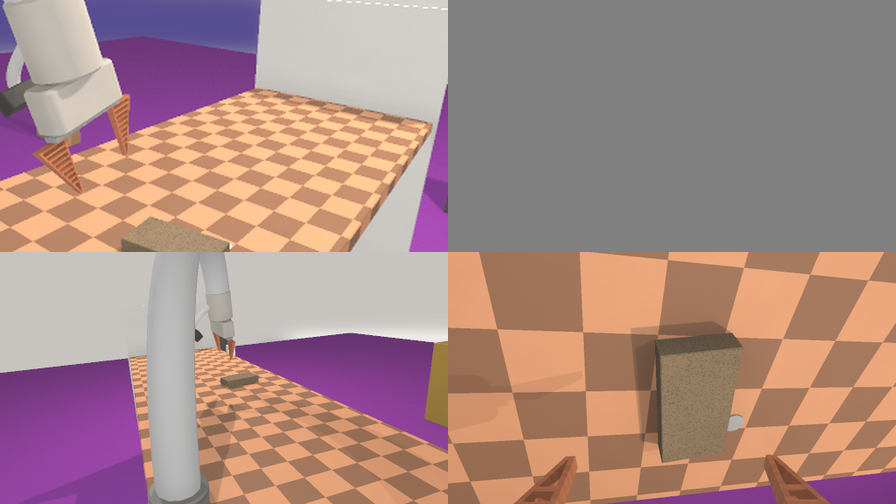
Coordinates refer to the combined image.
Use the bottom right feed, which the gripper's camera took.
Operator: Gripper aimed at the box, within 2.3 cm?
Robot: Nope.
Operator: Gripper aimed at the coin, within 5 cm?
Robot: Nope.
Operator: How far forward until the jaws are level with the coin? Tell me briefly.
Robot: Along the tool axis, the coin sits beyond the tool tip by 14.3 cm.
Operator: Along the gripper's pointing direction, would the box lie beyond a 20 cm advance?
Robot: Nope.
